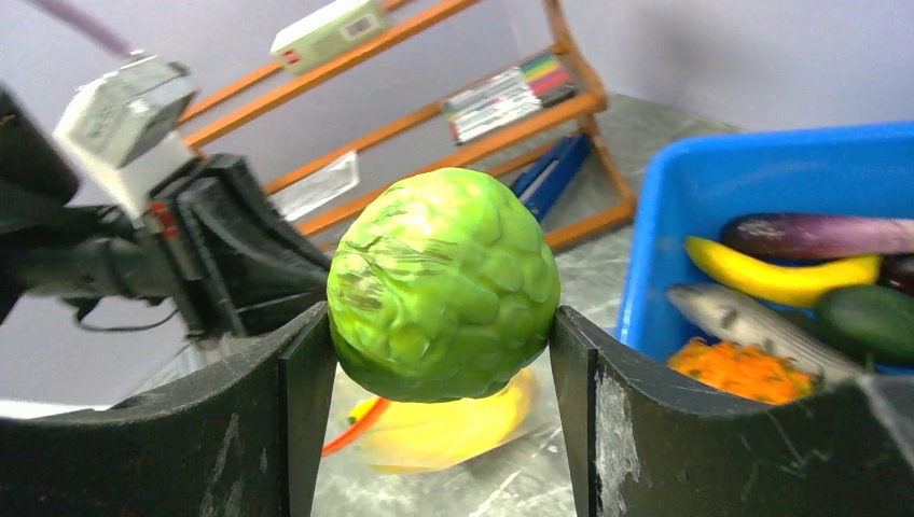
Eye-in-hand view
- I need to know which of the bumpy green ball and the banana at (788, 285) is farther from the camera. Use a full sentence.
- As for the bumpy green ball and the banana at (788, 285), the farther away is the banana.
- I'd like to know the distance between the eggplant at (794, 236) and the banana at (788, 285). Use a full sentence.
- The direct distance between the eggplant at (794, 236) and the banana at (788, 285) works out to 1.8 inches.
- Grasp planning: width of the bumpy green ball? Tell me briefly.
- Edge to edge, the bumpy green ball spans 2.6 inches.
